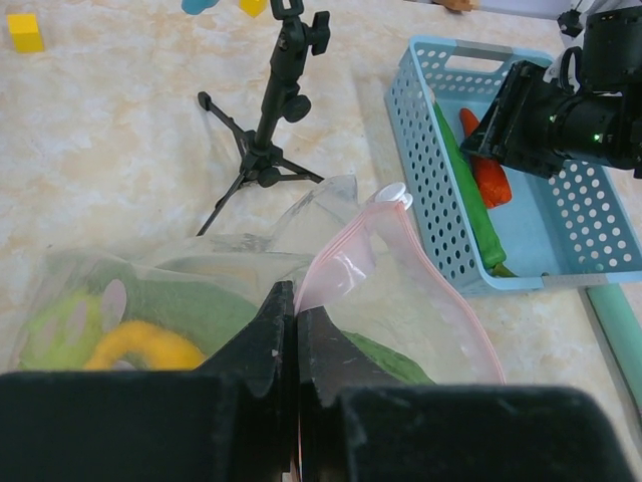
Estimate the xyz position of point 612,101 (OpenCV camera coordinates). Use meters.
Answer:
(0.230, -0.110, 0.355)

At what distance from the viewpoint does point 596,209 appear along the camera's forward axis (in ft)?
1.660

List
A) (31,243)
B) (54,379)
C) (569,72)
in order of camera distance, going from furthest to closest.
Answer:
(569,72) > (31,243) > (54,379)

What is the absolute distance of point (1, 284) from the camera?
0.336m

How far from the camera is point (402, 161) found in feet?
1.705

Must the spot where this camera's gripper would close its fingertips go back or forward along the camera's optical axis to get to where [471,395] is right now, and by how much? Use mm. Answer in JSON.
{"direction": "back", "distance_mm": 114}

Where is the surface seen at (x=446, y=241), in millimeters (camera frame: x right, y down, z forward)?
(124, 1, 438)

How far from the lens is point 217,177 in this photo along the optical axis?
0.437m

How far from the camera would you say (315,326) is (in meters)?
0.106

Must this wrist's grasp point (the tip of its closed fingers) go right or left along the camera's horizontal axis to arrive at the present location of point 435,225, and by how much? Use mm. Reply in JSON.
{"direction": "right", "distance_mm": 127}

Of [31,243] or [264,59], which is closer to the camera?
[31,243]

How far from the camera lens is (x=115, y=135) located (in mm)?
420

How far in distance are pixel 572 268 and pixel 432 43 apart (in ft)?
1.013

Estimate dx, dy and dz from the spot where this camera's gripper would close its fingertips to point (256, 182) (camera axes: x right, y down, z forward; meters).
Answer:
(-0.055, -0.078, 0.279)

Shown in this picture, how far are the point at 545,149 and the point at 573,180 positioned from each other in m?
0.127

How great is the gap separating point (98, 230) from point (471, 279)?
13.42 inches

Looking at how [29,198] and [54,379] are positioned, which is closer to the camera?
[54,379]

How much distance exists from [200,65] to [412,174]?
0.890 ft

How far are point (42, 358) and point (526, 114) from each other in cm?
48.6

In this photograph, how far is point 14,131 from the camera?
1.274 ft

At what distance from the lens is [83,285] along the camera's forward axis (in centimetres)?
34.7

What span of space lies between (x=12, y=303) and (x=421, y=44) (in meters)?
0.478

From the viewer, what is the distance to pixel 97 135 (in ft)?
1.356

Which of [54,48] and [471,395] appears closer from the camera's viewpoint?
[471,395]

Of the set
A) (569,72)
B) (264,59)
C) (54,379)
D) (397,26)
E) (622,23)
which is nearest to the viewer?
(54,379)

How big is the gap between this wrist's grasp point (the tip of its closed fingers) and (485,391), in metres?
0.116

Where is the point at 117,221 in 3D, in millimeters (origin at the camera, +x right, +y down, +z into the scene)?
(-187, -18, 387)
